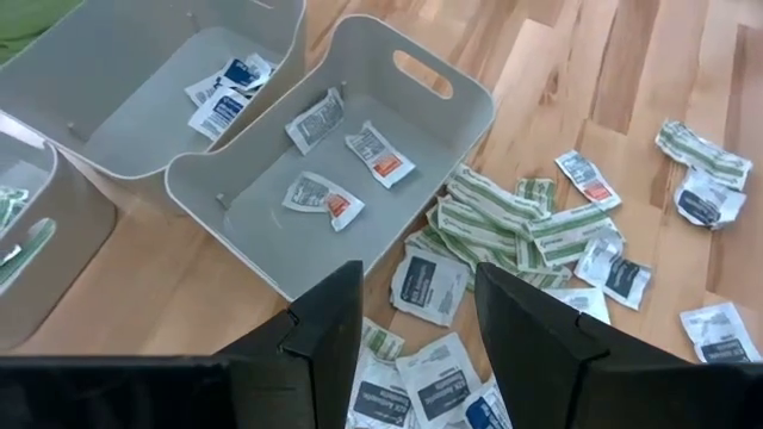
Operator: What's the left-right separation from the fingertips to the orange-red label seen at <388, 165>? No need to be exact.
Robot: 8 millimetres left
Operator: How far to go forward till I'm level with the packet seen at <316, 196>? No need to be exact.
Robot: about 202 millimetres
Operator: Lateral offset direction of the packet seen at <316, 196> relative to the TCP: left or right?
Robot: left
